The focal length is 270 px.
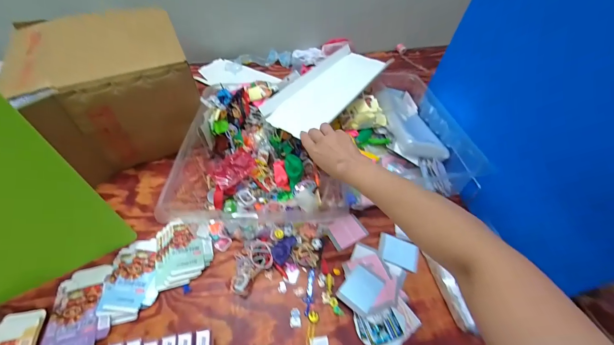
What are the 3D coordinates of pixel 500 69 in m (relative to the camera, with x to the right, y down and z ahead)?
(0.398, -0.213, 0.551)

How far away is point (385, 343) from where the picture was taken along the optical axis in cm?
48.2

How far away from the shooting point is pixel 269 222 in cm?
65.3

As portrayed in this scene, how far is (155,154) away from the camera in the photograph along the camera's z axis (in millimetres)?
724

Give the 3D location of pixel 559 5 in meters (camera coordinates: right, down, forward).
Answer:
(0.395, -0.262, 0.418)

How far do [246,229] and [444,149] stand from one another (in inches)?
22.13

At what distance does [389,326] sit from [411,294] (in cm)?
8.9

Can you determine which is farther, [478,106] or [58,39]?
[58,39]

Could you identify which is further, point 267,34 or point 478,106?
point 267,34

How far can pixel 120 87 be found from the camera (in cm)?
58.3

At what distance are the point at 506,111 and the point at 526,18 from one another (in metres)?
0.168

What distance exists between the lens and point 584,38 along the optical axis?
14.01 inches

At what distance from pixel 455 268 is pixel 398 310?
0.271 m

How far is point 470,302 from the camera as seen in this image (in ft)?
0.930

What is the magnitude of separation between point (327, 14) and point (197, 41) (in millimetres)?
532

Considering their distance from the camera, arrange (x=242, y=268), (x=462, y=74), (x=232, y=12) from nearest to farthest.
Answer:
(x=242, y=268), (x=462, y=74), (x=232, y=12)

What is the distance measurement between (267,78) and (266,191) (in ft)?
2.115

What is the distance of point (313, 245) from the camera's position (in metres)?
0.594

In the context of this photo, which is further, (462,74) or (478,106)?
(462,74)

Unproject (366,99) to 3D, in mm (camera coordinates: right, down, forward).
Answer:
(170, -208, 763)

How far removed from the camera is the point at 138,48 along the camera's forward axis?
0.896m

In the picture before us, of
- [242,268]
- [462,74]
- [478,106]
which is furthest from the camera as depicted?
[462,74]

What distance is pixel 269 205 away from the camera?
2.166 feet
